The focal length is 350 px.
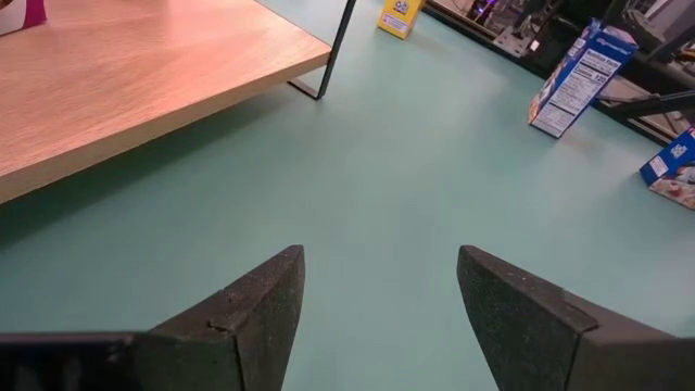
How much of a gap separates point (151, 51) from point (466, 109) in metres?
0.314

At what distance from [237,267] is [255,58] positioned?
137 mm

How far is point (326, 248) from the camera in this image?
0.660 ft

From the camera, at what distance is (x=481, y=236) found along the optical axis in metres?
0.254

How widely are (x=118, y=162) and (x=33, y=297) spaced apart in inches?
3.28

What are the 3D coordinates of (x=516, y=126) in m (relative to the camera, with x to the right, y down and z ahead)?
(0.193, -0.085, 0.408)

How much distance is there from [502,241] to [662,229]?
234 mm

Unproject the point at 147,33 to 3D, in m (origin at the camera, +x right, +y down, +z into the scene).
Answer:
(-0.119, -0.097, 0.204)

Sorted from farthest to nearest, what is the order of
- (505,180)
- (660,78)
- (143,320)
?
(660,78)
(505,180)
(143,320)

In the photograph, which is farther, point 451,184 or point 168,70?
point 451,184

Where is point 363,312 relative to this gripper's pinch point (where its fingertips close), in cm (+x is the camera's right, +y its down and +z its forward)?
(-0.4, 3.9, 7.2)

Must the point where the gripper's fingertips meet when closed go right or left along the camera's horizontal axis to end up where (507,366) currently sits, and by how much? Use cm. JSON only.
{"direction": "right", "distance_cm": 2.5}

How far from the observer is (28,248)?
0.488ft

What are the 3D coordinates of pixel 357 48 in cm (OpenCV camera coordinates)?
(0.9, -17.6, 41.0)

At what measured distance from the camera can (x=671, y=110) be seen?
511mm

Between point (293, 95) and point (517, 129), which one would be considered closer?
point (293, 95)

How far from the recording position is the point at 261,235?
0.192 m

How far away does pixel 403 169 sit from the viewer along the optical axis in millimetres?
278

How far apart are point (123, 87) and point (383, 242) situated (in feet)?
0.530

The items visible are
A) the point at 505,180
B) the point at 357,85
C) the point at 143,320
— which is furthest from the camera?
the point at 357,85

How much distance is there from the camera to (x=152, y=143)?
8.37 inches

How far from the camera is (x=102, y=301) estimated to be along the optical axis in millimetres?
144

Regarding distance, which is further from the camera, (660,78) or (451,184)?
(660,78)

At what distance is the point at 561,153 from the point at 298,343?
379 mm

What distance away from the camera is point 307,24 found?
0.409 meters

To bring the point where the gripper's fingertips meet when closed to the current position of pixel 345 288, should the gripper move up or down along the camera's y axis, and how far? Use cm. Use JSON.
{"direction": "down", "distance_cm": 2.8}

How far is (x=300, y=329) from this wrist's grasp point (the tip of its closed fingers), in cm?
7.7
